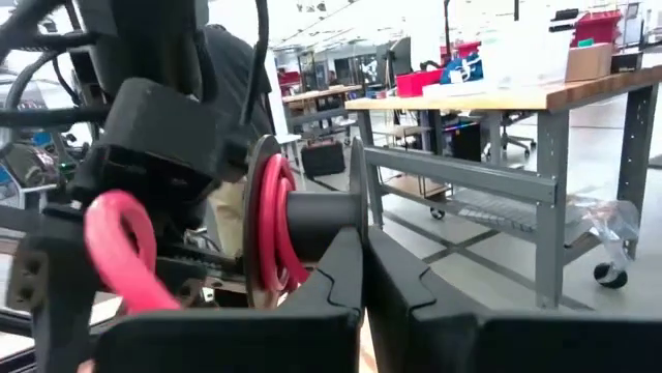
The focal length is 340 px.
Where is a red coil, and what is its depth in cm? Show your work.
Location: (283, 270)
Edge pixels: (268, 161), (287, 288)
Span in pixels = √((287 − 268)² + (288 − 161)²) = 128 px
Real span ≈ 4.8 cm
Depth = focal length × real span / span in pixels = 340 × 4.8 / 128 = 12.8 cm
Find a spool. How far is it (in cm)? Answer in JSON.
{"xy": [321, 212], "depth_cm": 12.1}
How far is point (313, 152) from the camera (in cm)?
411.2
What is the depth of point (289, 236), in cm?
11.9
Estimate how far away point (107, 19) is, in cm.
15.7
